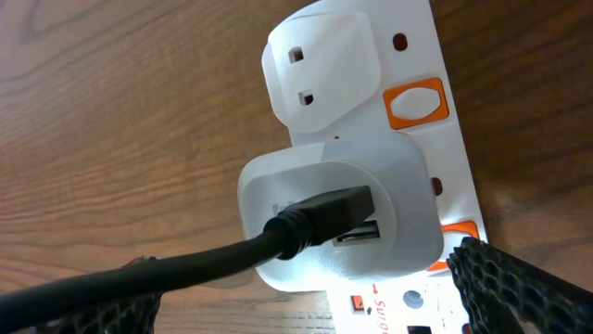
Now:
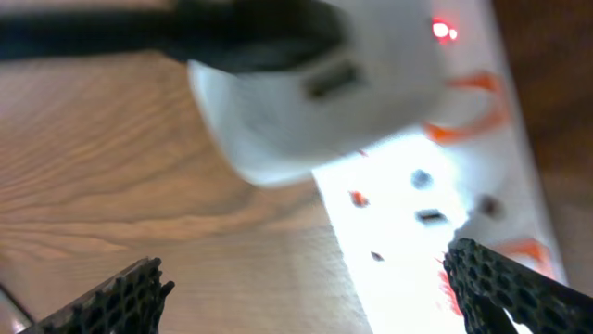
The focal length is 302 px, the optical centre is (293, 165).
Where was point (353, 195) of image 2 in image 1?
[354, 298]
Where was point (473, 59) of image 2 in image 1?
[462, 210]
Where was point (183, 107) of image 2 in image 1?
[204, 184]
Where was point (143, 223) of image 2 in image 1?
hidden
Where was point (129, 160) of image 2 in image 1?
[139, 219]
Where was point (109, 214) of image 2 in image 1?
[105, 267]
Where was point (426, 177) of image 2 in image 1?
[417, 295]
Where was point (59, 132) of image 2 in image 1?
[74, 180]
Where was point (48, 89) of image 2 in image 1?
[74, 141]
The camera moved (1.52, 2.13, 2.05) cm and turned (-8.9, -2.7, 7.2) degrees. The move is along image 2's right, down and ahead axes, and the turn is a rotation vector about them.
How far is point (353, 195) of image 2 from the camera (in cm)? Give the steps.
Same point in image 1: (354, 298)
Lens distortion: small
With the camera's turn undone = (354, 298) rotated by (8.9, 2.7, -7.2) degrees = (378, 237)
Parallax in y = 237 − 195 = 42 px
Pixels from centre = 237 − 165 = 72 px
Depth = (focal length × move down − pixels from centre × move ahead) / parallax = (302 × 2.13 − 72 × 2.05) / 42 = (643.26 − 147.6) / 42 = 495.66 / 42 = 11.8 cm
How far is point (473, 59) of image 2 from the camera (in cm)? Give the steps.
Same point in image 1: (462, 210)
Lens distortion: small
With the camera's turn undone = (462, 210) rotated by (8.9, 2.7, -7.2) degrees = (482, 141)
Parallax in y = 141 − 59 = 82 px
Pixels from centre = 141 − 165 = -24 px
Depth = (focal length × move down − pixels from centre × move ahead) / parallax = (302 × 2.13 − (-24) × 2.05) / 82 = (643.26 − (-49.2)) / 82 = 692.46 / 82 = 8.4 cm
